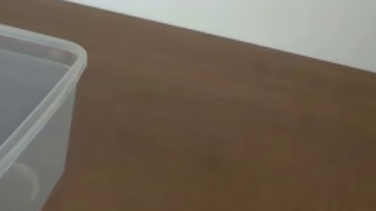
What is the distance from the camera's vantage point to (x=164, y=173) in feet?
1.26

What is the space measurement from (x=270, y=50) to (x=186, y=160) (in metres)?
0.27

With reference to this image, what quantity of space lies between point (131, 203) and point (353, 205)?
17.9 cm

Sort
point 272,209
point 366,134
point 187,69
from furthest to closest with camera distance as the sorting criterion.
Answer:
1. point 187,69
2. point 366,134
3. point 272,209

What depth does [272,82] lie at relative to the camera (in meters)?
0.55

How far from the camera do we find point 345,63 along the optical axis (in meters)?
0.62

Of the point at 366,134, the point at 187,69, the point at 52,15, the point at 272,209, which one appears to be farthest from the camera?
the point at 52,15

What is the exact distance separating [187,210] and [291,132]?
159 mm

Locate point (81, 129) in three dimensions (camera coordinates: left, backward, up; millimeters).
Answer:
(89, -413, -20)

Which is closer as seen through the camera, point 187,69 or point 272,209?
point 272,209

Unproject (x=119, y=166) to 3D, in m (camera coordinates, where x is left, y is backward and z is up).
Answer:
(0.053, -0.383, -0.047)

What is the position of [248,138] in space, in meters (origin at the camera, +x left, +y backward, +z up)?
(-0.057, -0.443, -0.030)

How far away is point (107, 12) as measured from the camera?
63.4 centimetres

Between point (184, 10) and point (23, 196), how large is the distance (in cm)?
39.7

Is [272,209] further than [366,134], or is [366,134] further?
[366,134]

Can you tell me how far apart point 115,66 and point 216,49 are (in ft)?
0.47

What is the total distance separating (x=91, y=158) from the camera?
384 millimetres

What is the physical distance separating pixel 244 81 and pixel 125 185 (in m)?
0.22

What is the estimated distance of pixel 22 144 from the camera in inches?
9.20

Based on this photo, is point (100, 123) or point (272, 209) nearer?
point (272, 209)

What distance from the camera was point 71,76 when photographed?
0.29 metres

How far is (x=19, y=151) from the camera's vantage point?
23.0cm

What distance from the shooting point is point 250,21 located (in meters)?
0.61
